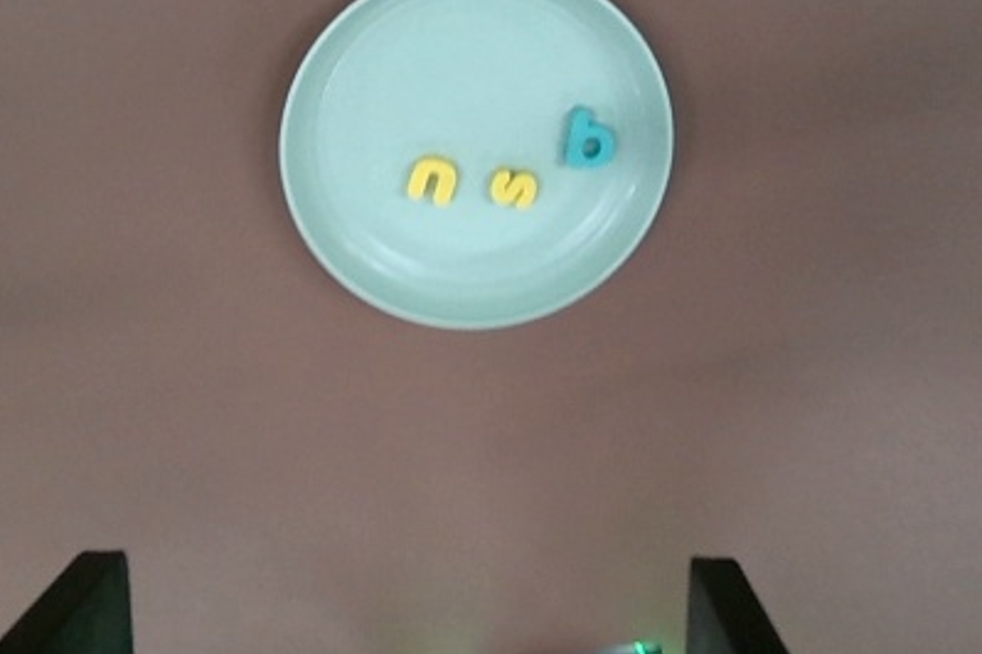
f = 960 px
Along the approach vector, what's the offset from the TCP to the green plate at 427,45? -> 32.4 cm forward.
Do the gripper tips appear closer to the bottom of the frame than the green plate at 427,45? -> Yes.
